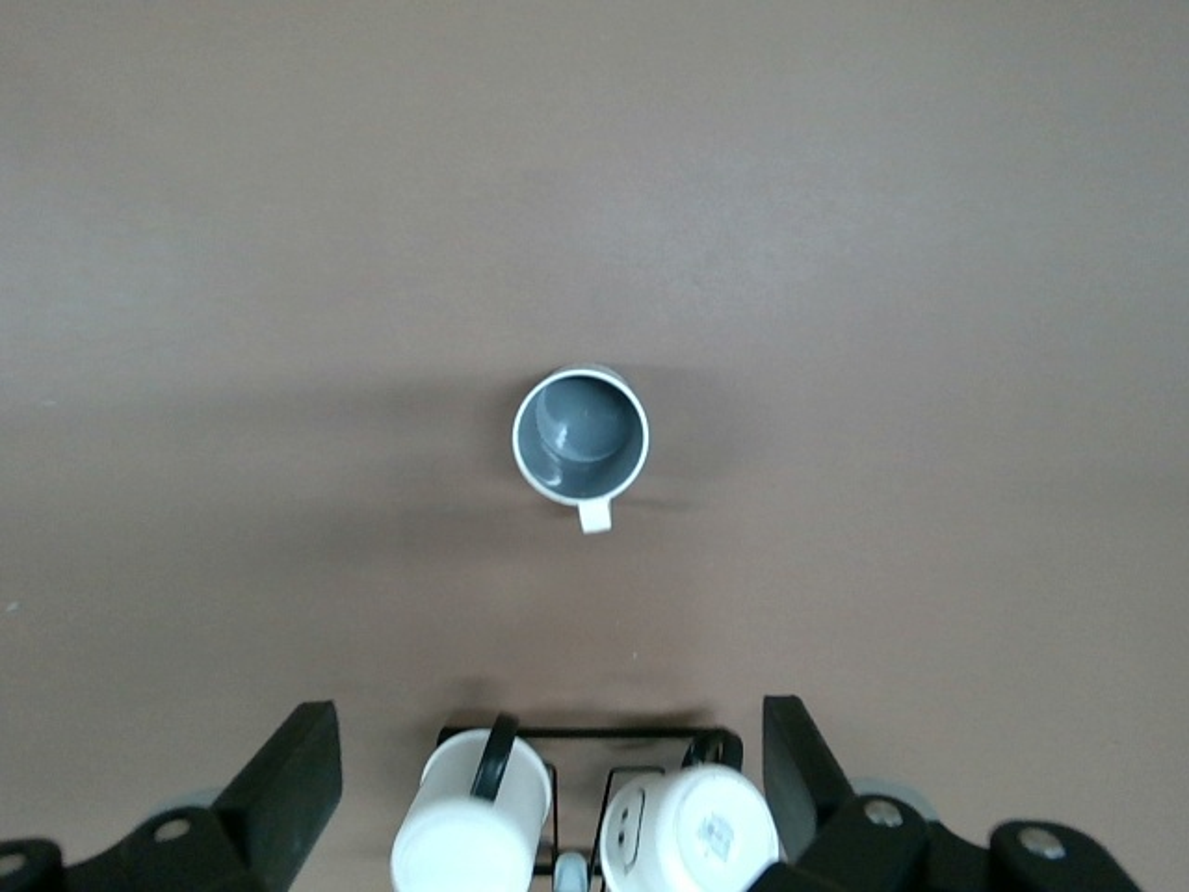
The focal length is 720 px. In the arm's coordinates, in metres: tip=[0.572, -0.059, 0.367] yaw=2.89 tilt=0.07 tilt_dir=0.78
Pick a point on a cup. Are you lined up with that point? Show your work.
Cup: pixel (580, 428)
Where the gripper would land: (598, 440)
Error right in the image ≈ -0.013 m
Error up in the image ≈ 0.009 m
Image right, in the arm's axes = (cos(yaw), sin(yaw)) = (cos(2.89), sin(2.89)) = (-0.969, 0.249)
Image up, in the arm's axes = (-sin(yaw), cos(yaw)) = (-0.249, -0.969)
Move = error right × image right + error up × image up = -0.013 × (-0.969, 0.249) + 0.009 × (-0.249, -0.969) = (0.010, -0.012) m
Target = tip + move = (0.572, -0.059) + (0.010, -0.012) = (0.582, -0.071) m
Distance to move = √(0.010² + (-0.012)²) = 0.016 m
Lined up (within 0.02 m)? 0.016 < 0.02, so yes
